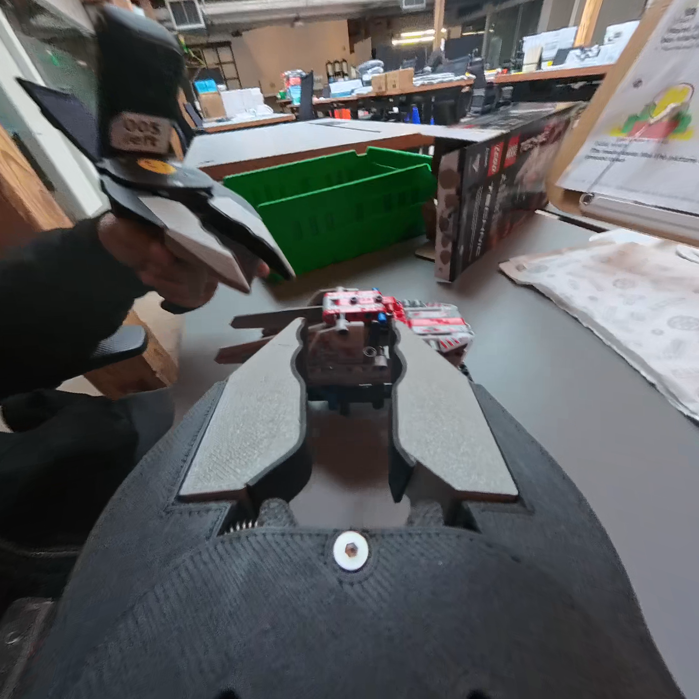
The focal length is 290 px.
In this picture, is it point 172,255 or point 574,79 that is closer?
point 172,255

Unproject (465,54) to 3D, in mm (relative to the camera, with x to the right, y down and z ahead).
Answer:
(1936, -4934, 4898)

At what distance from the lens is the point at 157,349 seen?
1.125 meters

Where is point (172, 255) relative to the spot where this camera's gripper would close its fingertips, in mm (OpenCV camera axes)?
(-136, -59, 74)

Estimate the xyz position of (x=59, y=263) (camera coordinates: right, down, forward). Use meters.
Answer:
(-0.266, -0.079, 0.270)

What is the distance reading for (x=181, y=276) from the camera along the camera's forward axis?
0.240 meters

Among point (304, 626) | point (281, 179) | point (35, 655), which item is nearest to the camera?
point (304, 626)

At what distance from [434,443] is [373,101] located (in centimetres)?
430.8

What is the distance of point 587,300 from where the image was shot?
289 mm

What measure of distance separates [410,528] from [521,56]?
6240mm

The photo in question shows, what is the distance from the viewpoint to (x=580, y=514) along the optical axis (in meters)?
0.059

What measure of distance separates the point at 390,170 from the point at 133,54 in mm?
422

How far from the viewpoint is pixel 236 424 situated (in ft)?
0.256

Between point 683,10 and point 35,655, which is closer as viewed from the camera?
point 35,655

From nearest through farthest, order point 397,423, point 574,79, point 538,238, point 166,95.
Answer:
point 397,423 → point 166,95 → point 538,238 → point 574,79

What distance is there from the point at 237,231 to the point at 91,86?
7155 millimetres

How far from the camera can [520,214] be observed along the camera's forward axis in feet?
1.468

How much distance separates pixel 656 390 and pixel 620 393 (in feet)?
0.087

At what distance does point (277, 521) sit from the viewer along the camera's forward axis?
57 mm

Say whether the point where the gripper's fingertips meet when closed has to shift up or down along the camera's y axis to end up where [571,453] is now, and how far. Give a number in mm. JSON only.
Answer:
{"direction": "down", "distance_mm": 83}

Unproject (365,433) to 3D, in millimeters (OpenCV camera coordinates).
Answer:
(12, 63, 219)

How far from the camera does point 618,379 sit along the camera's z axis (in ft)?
0.760

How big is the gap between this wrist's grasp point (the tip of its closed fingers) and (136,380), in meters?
1.152

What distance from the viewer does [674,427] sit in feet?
0.652

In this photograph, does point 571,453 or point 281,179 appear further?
point 281,179

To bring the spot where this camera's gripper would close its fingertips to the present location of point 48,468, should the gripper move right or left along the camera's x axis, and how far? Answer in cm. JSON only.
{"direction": "left", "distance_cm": 21.3}

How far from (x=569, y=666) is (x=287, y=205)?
0.386m
